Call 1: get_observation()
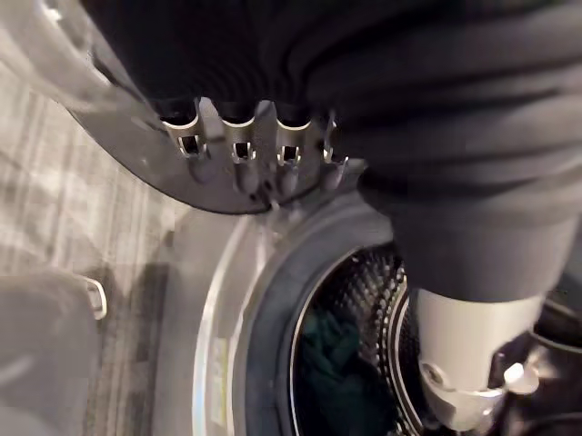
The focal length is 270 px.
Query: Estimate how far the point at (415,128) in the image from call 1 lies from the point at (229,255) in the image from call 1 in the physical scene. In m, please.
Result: 0.332 metres.
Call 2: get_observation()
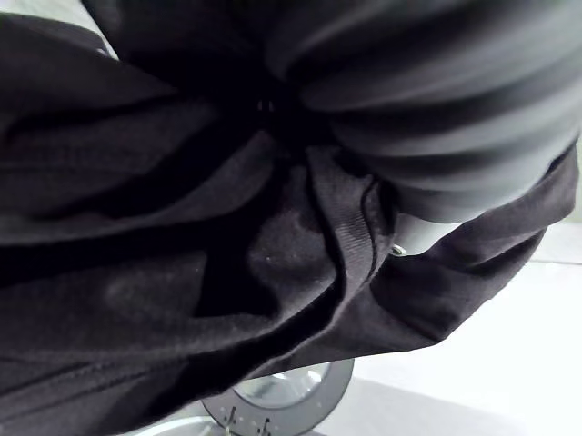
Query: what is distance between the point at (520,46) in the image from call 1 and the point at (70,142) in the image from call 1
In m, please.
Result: 0.663 metres.
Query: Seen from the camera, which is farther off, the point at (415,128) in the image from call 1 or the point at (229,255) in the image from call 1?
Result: The point at (229,255) in the image from call 1.
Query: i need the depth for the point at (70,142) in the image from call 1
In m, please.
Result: 0.507 metres.
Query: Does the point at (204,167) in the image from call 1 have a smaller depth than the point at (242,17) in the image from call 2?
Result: No.
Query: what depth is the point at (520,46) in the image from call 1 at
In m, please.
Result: 0.039 metres.
